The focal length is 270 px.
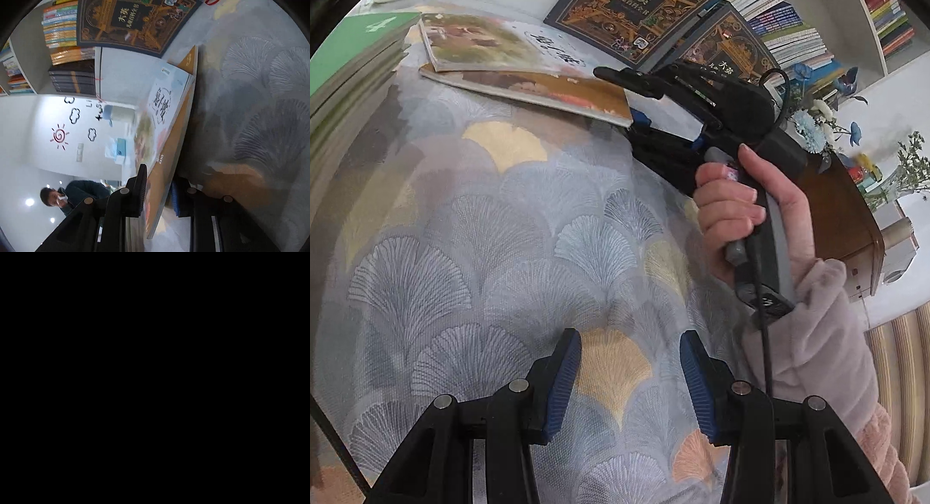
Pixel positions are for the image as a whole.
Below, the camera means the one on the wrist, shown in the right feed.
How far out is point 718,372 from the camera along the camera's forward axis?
85 millimetres

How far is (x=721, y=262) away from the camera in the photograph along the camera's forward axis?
16.3 cm

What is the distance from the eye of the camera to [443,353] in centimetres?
8.1

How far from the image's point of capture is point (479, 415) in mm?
63

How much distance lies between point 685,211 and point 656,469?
8.50 inches

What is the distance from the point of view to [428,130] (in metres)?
0.113

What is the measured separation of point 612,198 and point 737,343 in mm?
163

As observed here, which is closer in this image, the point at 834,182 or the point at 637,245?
the point at 637,245

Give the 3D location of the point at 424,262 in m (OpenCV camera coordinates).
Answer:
(-0.084, 0.003, 0.091)

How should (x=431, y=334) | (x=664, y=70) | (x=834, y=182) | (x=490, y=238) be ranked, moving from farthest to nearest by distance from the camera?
(x=834, y=182) → (x=664, y=70) → (x=490, y=238) → (x=431, y=334)

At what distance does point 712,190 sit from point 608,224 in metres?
0.074

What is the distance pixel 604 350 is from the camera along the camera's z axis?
128mm

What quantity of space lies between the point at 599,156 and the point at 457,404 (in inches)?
7.41

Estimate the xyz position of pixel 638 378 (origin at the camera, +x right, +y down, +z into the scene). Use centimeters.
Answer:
(1.0, 6.9, 13.3)

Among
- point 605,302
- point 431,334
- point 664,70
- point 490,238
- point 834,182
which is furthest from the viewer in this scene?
point 834,182

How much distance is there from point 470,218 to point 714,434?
13.4cm

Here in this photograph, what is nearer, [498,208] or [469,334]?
[469,334]

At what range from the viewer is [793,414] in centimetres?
5.9

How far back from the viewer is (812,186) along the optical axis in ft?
1.838

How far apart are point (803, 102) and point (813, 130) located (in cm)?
9.7

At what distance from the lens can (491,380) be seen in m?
0.089

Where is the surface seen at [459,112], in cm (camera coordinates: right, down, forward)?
(-10.5, -9.2, 13.1)
